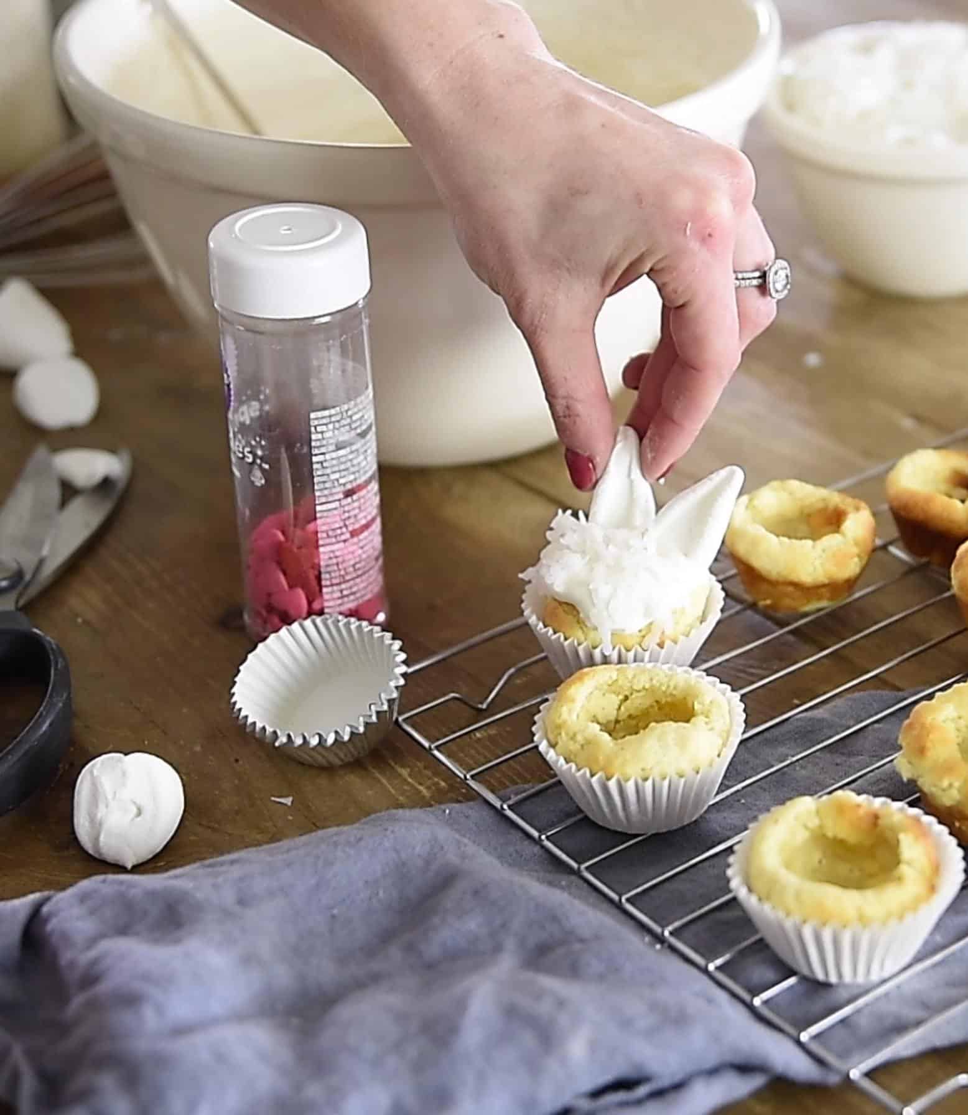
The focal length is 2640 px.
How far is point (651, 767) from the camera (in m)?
0.65
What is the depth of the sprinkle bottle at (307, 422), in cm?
71.8
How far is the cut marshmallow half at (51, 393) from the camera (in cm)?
87.8
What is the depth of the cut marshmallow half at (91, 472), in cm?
82.6
